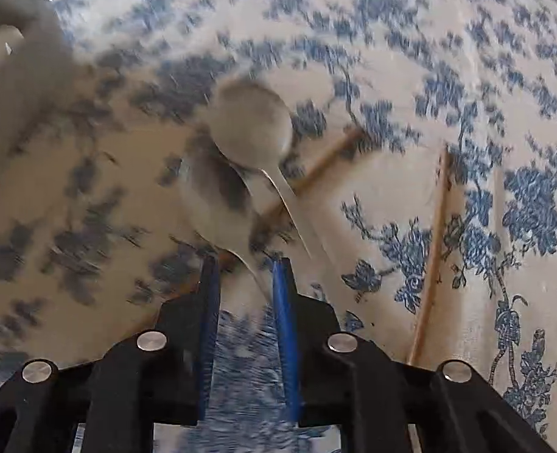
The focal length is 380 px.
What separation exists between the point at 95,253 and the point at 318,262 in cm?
10.2

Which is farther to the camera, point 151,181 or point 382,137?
point 382,137

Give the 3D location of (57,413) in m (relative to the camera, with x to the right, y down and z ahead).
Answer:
(-0.043, 0.039, 0.059)

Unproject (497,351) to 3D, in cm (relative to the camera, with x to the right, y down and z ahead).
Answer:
(10.7, 6.4, 15.4)

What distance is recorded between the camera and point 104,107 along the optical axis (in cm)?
19.9

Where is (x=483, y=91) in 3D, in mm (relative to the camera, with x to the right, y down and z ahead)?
(154, -93, 234)

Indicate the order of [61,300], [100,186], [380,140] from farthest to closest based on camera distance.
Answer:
[380,140]
[100,186]
[61,300]

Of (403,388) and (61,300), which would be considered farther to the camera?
(61,300)

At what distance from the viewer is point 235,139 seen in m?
0.19

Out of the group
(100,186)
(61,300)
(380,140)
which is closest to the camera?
(61,300)

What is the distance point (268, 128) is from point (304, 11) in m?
0.13

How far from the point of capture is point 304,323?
3.56 inches

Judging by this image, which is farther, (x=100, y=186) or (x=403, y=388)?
(x=100, y=186)

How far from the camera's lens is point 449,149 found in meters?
0.21

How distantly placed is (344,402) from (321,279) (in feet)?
0.33

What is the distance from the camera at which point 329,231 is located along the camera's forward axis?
0.18 meters

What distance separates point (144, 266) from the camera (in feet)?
0.53

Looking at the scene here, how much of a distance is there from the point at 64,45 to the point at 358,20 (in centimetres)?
21.7

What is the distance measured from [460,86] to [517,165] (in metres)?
0.07

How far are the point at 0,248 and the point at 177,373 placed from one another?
0.474 feet

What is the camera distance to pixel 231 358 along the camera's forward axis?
147 millimetres

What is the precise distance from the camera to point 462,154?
0.675 ft

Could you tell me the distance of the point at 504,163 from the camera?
206 mm
